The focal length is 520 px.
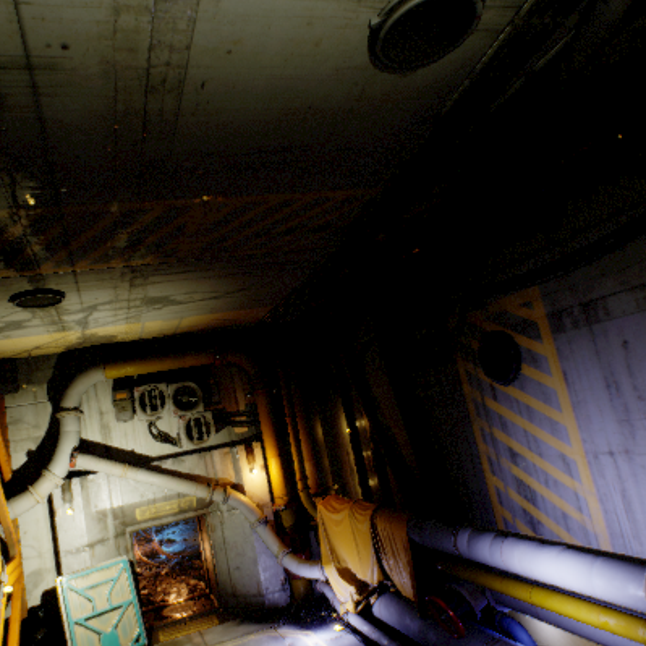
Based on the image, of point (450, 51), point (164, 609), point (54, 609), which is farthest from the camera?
point (164, 609)

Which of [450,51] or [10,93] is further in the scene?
[450,51]

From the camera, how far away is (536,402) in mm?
7831

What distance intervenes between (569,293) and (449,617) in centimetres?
555

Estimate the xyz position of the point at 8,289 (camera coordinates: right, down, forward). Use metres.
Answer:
(-4.77, -0.51, 7.30)

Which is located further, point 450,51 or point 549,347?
point 549,347

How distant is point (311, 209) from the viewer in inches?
281

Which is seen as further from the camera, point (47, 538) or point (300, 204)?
point (47, 538)

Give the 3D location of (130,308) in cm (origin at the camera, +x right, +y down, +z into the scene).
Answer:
(-384, -28, 980)

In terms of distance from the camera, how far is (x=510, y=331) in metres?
8.12

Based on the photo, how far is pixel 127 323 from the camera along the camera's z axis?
1085 cm

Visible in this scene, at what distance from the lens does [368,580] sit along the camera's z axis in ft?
34.3

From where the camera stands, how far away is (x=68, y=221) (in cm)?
571

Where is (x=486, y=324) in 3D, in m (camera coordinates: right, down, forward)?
(2.48, 0.05, 8.56)

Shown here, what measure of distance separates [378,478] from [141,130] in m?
9.71

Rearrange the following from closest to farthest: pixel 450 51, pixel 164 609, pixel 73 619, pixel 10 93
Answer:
1. pixel 10 93
2. pixel 450 51
3. pixel 73 619
4. pixel 164 609

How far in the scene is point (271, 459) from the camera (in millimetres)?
13094

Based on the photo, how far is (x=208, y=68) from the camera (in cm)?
395

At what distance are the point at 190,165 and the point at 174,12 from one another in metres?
1.97

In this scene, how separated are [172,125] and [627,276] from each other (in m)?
5.27

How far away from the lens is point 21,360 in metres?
11.9

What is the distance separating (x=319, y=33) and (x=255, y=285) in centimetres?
662

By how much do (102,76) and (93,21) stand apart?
0.52 meters
